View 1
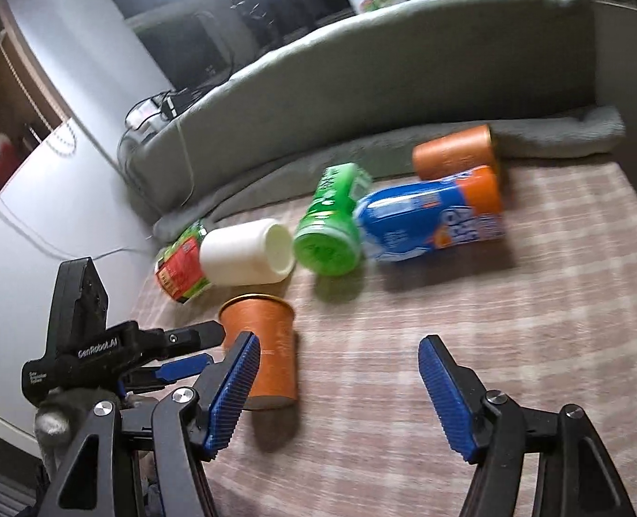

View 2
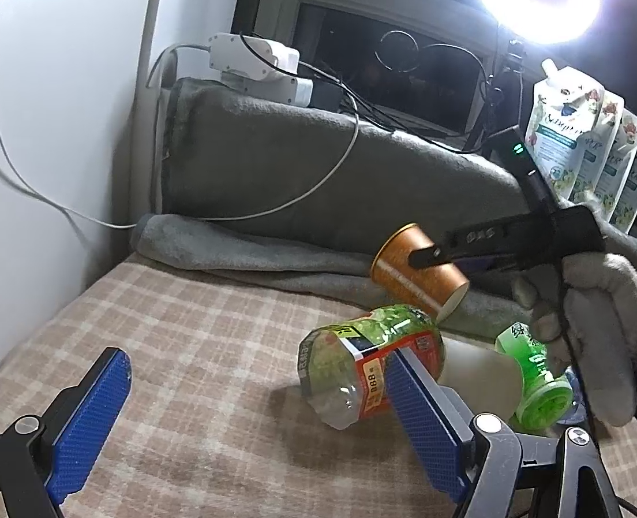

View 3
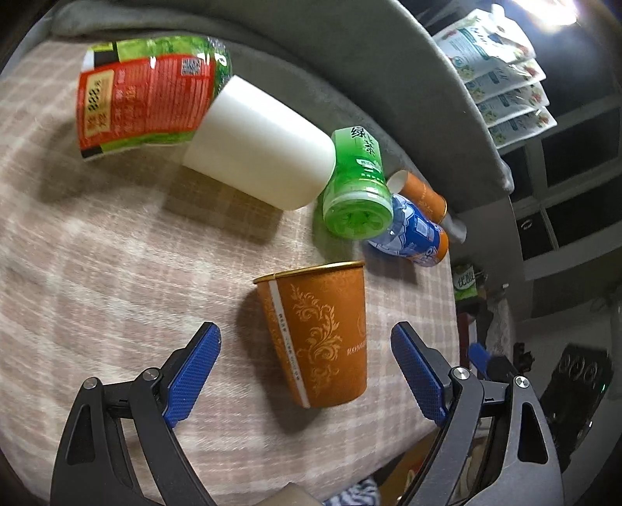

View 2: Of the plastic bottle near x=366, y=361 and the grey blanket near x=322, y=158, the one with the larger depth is the grey blanket.
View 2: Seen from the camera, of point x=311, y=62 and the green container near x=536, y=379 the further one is point x=311, y=62.
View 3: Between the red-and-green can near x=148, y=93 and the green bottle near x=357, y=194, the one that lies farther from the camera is the green bottle.
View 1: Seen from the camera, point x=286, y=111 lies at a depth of 35.8 cm.
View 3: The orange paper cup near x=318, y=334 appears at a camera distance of 12.0 cm.
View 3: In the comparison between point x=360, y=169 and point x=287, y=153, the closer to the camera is point x=287, y=153.
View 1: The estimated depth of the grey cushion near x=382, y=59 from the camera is 26.9 cm.
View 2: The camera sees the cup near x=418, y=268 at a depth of 32.3 cm.
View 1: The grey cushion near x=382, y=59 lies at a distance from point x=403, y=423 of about 35.4 cm.
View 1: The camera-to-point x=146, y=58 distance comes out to 56.5 cm.
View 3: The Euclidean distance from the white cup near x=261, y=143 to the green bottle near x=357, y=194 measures 9.0 cm.
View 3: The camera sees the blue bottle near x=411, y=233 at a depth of 22.7 cm.
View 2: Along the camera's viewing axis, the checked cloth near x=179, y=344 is 28.4 cm out.
